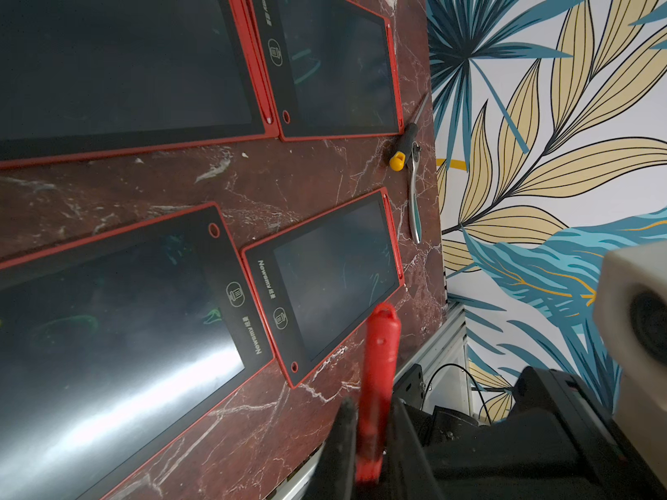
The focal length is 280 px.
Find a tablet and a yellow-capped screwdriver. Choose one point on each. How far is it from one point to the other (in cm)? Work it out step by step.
Tablet: pixel (119, 336), depth ≈ 17.9 cm
Yellow-capped screwdriver: pixel (397, 162), depth ≈ 38.9 cm
Gap in the image plane ≈ 25.8 cm
Depth gap = 38.9 − 17.9 = 21.0 cm
Distance = √(gap in the image plane² + depth gap²) = √(25.8² + 21.0²) = 33.3 cm
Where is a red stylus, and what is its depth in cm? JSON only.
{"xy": [383, 336], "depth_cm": 7.5}
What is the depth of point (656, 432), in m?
0.092
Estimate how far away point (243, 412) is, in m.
0.248
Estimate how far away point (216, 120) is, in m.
0.222
